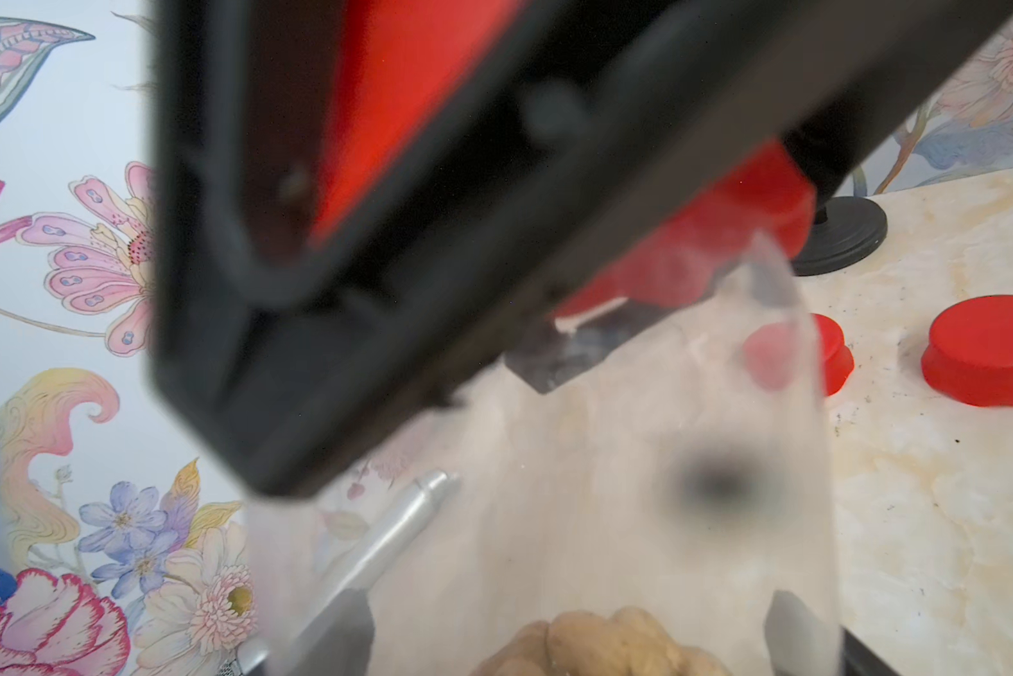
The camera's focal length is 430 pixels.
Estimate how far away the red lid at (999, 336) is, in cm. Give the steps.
Real span ≈ 6.9 cm
Endpoints: (999, 295), (999, 405)
Span in pixels = 405 - 295 = 110 px
Depth = focal length · real span / span in pixels = 430 · 6.9 / 110 = 27.0 cm
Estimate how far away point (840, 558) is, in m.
0.247
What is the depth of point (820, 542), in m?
0.256
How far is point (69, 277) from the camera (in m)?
0.303
